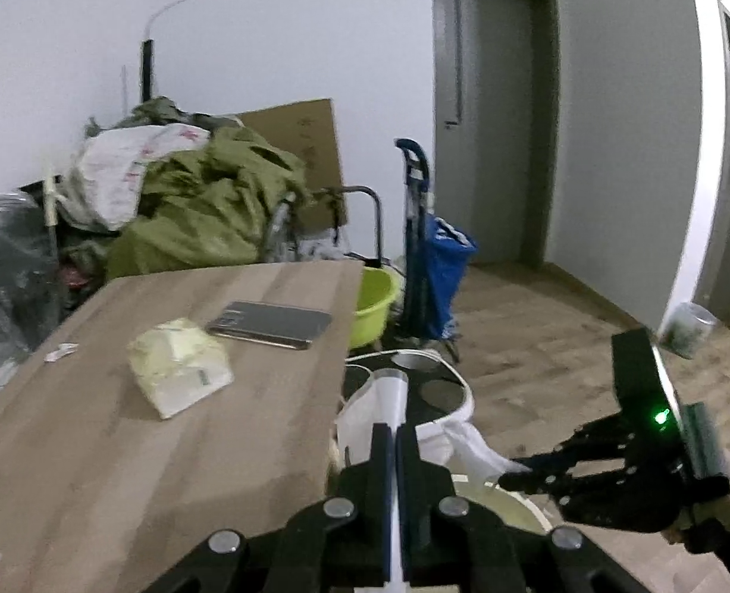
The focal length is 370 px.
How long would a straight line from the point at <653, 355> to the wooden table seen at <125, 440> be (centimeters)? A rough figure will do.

45 centimeters

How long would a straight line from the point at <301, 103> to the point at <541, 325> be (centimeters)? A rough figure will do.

173 centimeters

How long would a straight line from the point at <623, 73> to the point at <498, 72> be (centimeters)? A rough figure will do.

86 centimeters

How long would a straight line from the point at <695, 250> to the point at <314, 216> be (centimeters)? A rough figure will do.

192 centimeters

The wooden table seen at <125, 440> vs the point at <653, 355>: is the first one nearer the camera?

No

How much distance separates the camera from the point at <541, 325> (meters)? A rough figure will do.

1.80 meters

